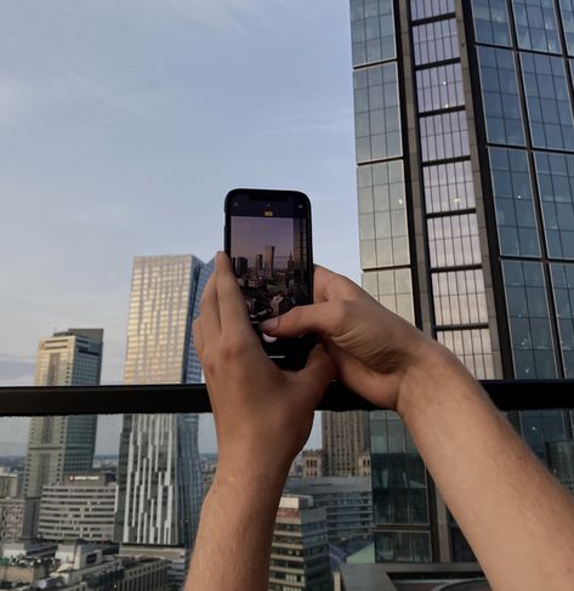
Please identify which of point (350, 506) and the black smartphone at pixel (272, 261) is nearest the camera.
The black smartphone at pixel (272, 261).
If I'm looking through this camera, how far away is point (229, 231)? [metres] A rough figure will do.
Around 0.52 m.
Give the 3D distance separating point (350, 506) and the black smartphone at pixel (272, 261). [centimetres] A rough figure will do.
Around 29 cm.
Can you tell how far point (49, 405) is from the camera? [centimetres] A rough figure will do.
Around 55 cm.
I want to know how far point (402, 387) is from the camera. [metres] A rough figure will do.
Around 0.42 m.
